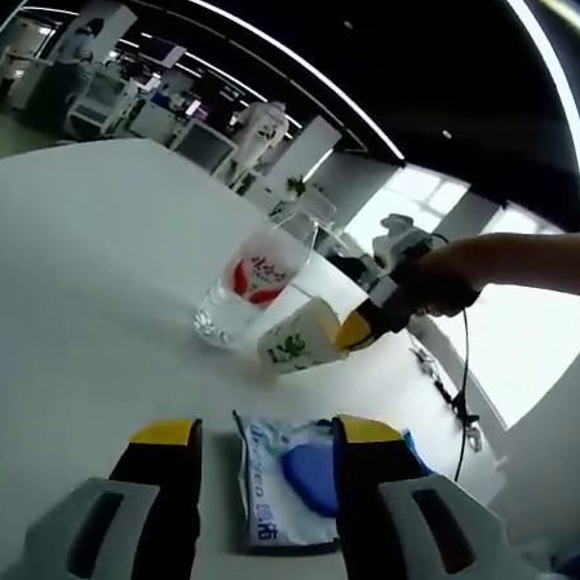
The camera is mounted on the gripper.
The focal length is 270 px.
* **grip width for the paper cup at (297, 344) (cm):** 6.0
